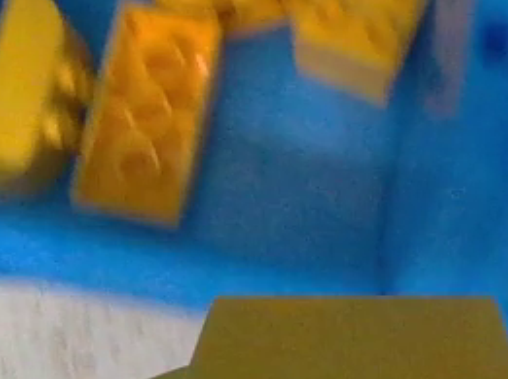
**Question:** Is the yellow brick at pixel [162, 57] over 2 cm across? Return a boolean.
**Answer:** true

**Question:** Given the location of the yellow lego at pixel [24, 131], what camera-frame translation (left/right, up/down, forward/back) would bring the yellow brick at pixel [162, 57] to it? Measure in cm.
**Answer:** 3.6 cm left, then 2.3 cm down, then 1.7 cm back

